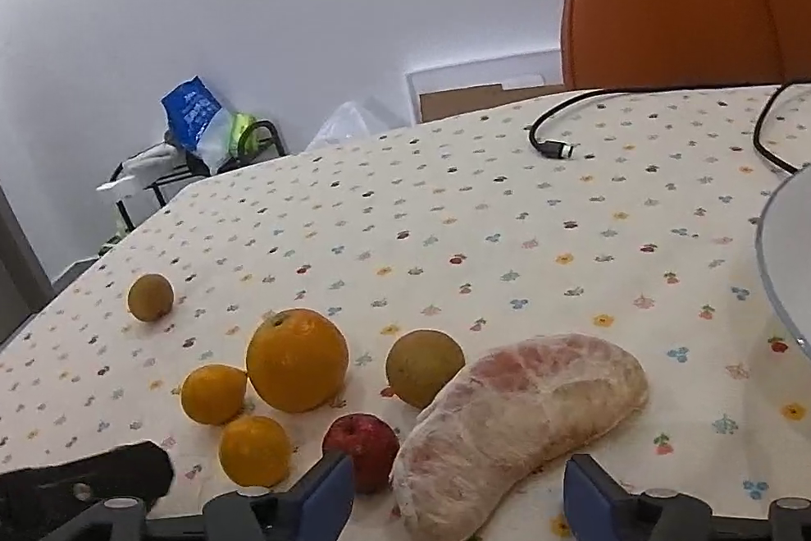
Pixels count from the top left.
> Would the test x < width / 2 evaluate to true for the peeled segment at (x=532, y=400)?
no
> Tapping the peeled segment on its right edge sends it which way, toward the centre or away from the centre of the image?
toward the centre
